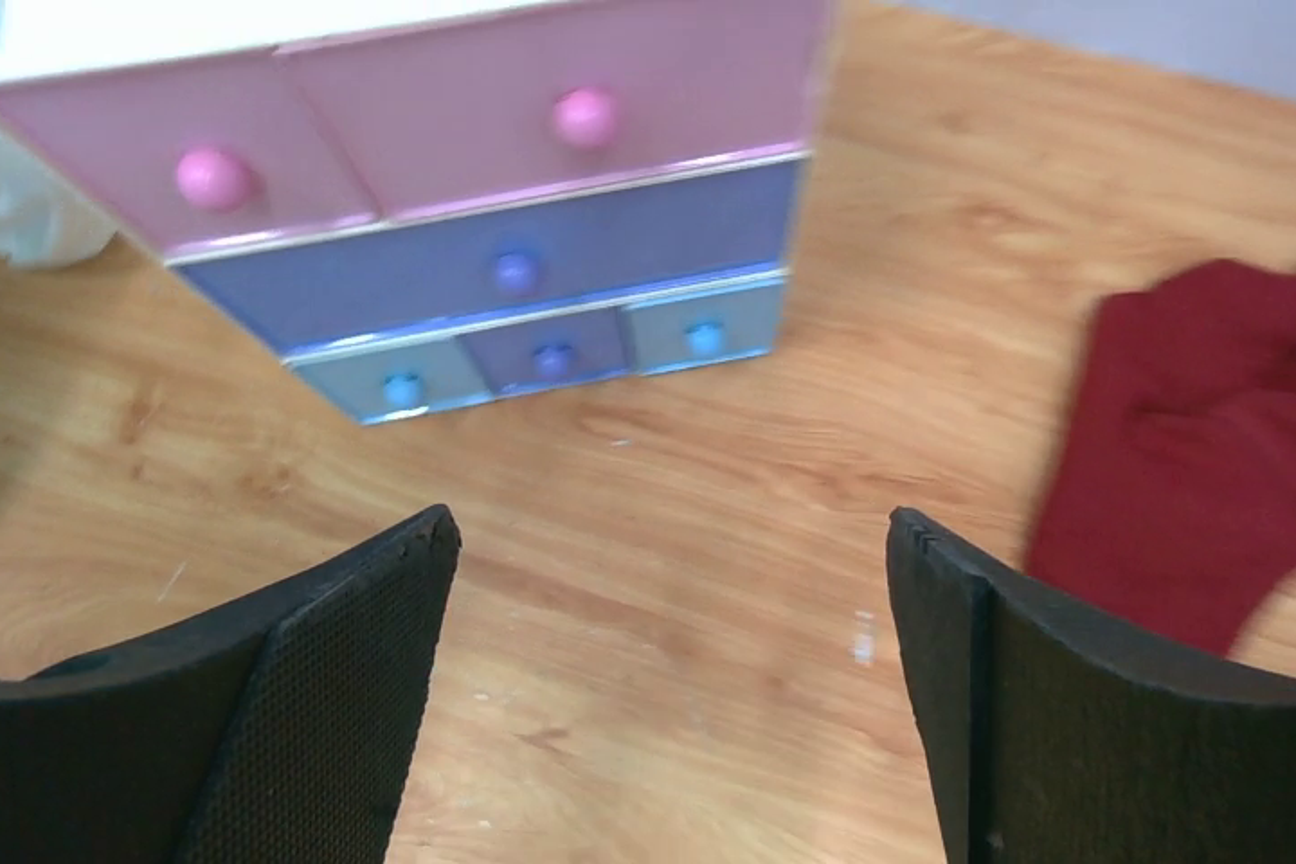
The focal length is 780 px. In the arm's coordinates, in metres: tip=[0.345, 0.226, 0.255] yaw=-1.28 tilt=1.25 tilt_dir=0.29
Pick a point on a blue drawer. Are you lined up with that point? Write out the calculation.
Blue drawer: at (501, 261)
Where the gripper would land if lowered vertically: (689, 657)
Offset right in the picture ~ -0.073 m
Offset up in the picture ~ 0.135 m
Picture right, in the arm's axes = (cos(yaw), sin(yaw)) = (cos(-1.28), sin(-1.28)) = (0.287, -0.958)
Picture up, in the arm's axes = (-sin(yaw), cos(yaw)) = (0.958, 0.287)
Move = offset right * picture right + offset up * picture up = -0.073 * (0.287, -0.958) + 0.135 * (0.958, 0.287) = (0.108, 0.109) m
Goal = tip + move = (0.345, 0.226) + (0.108, 0.109) = (0.453, 0.335) m
Length of the move = sqrt(0.108**2 + 0.109**2) = 0.153 m
Lined up (within 0.02 m)? 0.153 >= 0.02, so no
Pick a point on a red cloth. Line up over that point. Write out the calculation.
Red cloth: at (1269, 449)
Where the gripper would land if lowered vertically: (689, 657)
Offset right in the picture ~ 0.289 m
Offset up in the picture ~ 0.098 m
Picture right, in the arm's axes = (cos(yaw), sin(yaw)) = (cos(-1.28), sin(-1.28)) = (0.287, -0.958)
Picture up, in the arm's axes = (-sin(yaw), cos(yaw)) = (0.958, 0.287)
Move = offset right * picture right + offset up * picture up = 0.289 * (0.287, -0.958) + 0.098 * (0.958, 0.287) = (0.177, -0.249) m
Goal = tip + move = (0.345, 0.226) + (0.177, -0.249) = (0.522, -0.023) m
Length of the move = sqrt(0.177**2 + (-0.249)**2) = 0.305 m
Already lined up (within 0.02 m)? 0.305 >= 0.02, so no
